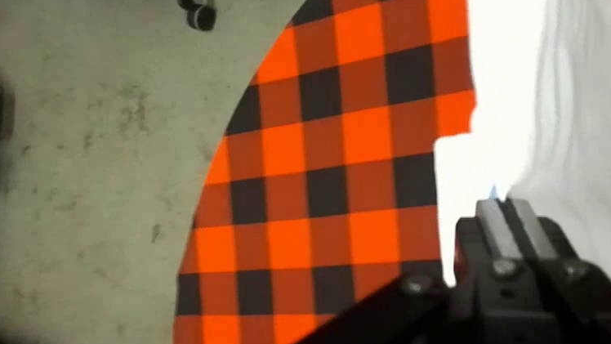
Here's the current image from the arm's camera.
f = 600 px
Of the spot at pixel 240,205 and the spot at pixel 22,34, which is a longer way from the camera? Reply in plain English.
The spot at pixel 22,34, by depth.
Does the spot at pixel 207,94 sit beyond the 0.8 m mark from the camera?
Yes
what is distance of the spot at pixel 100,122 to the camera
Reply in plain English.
Its depth is about 1.84 m.
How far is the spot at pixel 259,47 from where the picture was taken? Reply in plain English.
Approximately 1.54 m.
